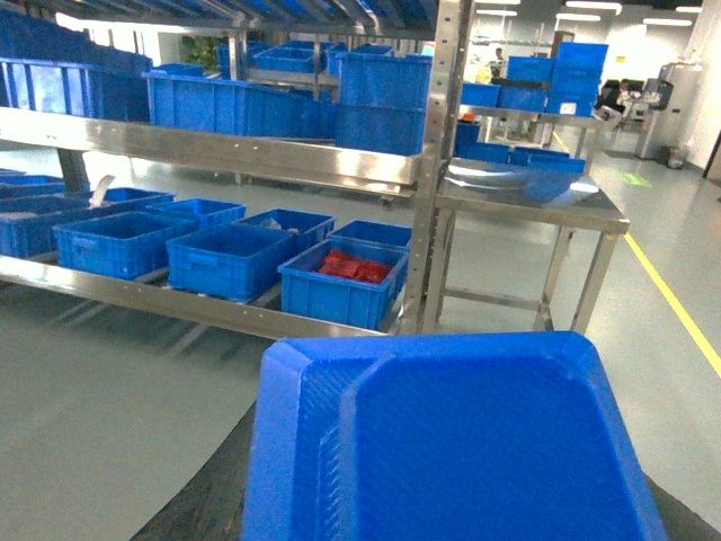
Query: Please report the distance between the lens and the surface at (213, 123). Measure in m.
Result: 1.32 m.
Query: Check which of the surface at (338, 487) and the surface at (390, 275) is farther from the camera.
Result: The surface at (390, 275).
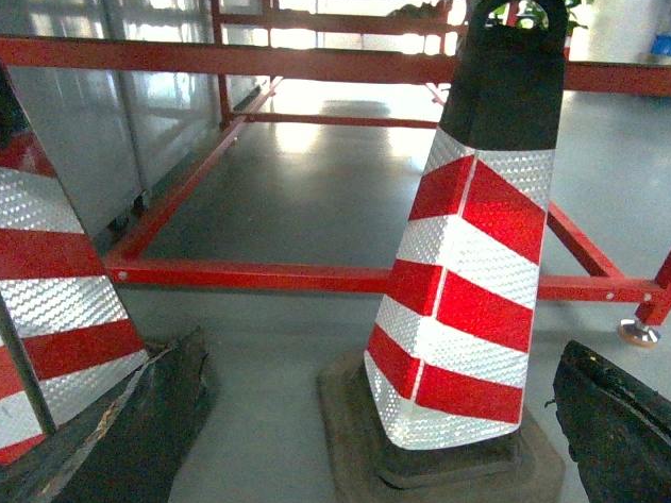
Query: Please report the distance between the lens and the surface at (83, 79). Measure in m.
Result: 1.01 m.
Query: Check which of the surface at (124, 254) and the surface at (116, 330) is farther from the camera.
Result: The surface at (124, 254).
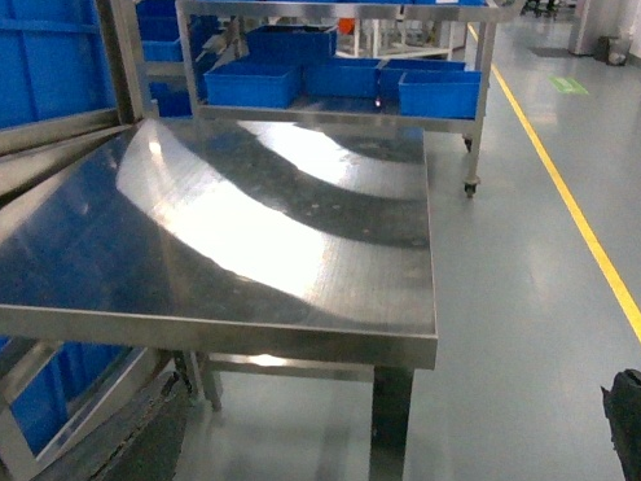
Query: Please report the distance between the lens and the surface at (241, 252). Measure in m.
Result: 0.57 m.
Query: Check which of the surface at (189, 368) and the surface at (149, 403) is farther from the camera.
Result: The surface at (189, 368).
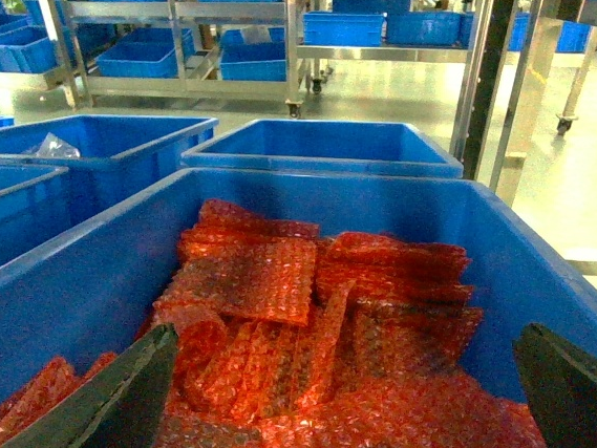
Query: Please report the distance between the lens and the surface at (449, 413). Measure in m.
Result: 0.23 m.
